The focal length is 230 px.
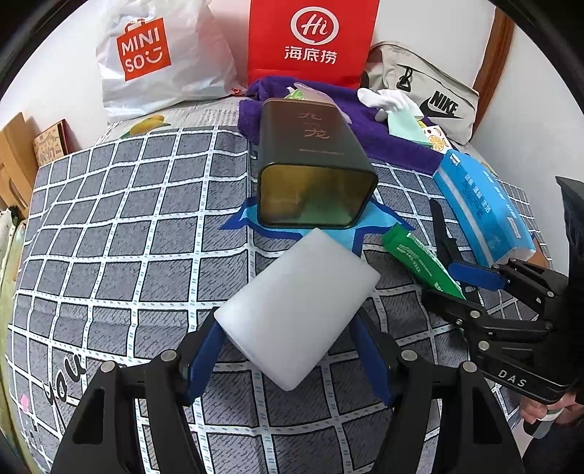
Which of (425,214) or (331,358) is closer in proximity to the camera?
(331,358)

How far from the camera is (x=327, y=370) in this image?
0.395ft

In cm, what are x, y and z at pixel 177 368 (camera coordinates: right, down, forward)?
(-4.1, 4.3, 6.8)

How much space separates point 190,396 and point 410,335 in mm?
141

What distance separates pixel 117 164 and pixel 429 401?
0.313 m

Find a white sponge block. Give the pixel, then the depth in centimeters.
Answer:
(298,302), 10.4 centimeters

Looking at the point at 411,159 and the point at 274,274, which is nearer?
the point at 274,274

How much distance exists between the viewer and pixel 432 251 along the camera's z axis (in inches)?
7.17

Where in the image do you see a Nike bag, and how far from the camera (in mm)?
(431, 94), 319 mm

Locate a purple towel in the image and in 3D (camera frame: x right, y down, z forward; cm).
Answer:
[392,140], at (12.4, -13.6, 22.4)

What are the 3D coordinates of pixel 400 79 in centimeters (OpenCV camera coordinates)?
(23.4, -36.3, 31.8)

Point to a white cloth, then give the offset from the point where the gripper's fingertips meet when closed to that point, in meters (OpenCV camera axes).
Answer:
(387, 97), offset (0.151, -0.271, 0.125)

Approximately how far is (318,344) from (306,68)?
44.7 cm

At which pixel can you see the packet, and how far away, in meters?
[419,259], 0.150 meters

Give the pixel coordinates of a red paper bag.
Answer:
(310,41)

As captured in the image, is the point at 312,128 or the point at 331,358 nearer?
the point at 331,358

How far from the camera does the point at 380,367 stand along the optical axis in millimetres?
72

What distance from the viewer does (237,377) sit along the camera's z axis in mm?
107

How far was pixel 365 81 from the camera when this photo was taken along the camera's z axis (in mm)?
362

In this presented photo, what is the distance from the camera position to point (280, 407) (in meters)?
0.101

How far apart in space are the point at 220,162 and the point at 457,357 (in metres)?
0.278

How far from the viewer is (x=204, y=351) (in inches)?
3.17

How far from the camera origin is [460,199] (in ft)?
0.680
